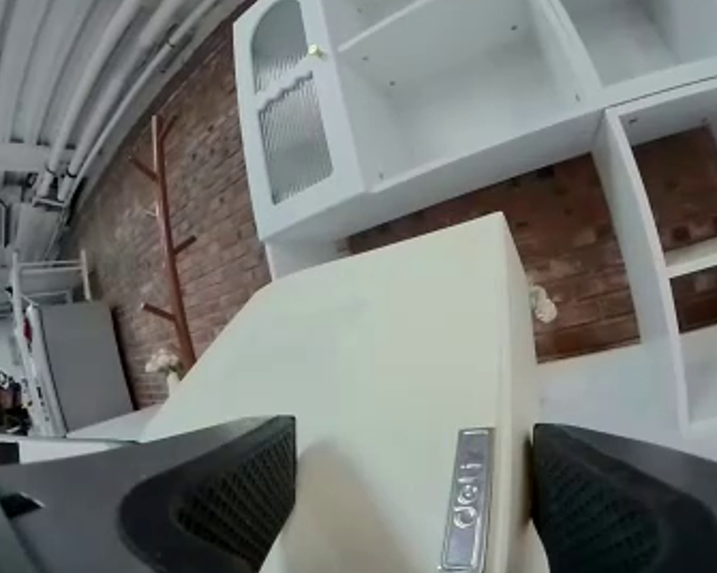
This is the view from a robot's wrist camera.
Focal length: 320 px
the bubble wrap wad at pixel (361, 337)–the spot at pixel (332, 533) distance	Bubble wrap wad not visible.
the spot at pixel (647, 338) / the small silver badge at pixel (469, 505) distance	0.647 m.
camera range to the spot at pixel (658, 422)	0.371 m.
